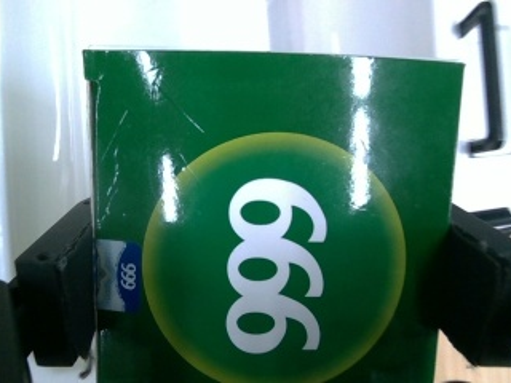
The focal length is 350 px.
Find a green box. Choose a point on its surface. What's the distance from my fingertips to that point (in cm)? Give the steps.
Where the fingertips would meet: pixel (258, 211), depth ≈ 11.2 cm
Green box: pixel (275, 155), depth ≈ 6.9 cm
Ahead = object depth − fingertip depth = 6.9 − 11.2 = -4.3 cm
Right of the fingertips ≈ 0.0 cm
Down from the fingertips ≈ -1.4 cm
Straight-line distance = √(ahead² + right² + down²) = √((-4.3)² + 0.0² + (-1.4)²) = 4.5 cm
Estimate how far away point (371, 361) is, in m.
0.075
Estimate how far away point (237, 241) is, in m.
0.071
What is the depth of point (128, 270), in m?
0.073
